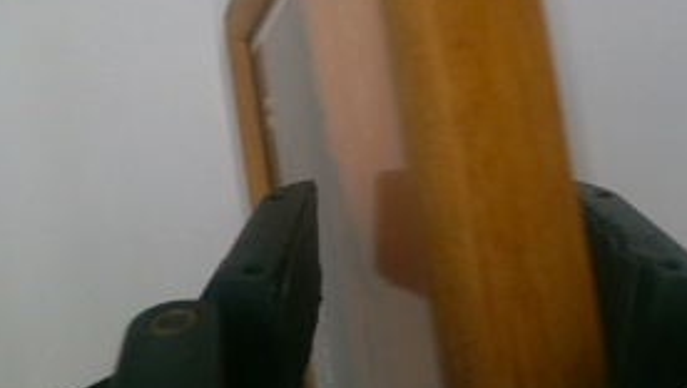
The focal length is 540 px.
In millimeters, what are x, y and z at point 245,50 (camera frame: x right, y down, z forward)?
(-32, -47, 181)

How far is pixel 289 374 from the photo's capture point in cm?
7.6

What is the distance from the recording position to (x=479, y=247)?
0.195ft

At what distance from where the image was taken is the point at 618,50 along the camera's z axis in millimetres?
177

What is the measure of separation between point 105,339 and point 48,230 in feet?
0.138

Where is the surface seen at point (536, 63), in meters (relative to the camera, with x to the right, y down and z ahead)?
(0.023, -0.015, 0.061)

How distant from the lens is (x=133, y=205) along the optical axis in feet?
0.625

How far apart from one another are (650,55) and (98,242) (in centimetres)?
20.0

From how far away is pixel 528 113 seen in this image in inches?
2.42

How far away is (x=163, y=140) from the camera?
0.623 ft

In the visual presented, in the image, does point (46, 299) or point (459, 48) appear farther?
point (46, 299)

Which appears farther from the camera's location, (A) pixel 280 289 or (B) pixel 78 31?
(B) pixel 78 31

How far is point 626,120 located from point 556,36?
38 mm

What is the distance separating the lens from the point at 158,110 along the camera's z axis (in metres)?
0.190

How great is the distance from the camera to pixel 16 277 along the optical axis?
0.194 m

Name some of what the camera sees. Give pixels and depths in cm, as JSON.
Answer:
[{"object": "wooden rail", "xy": [484, 259], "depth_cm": 6.0}]

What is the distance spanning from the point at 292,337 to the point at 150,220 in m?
0.127
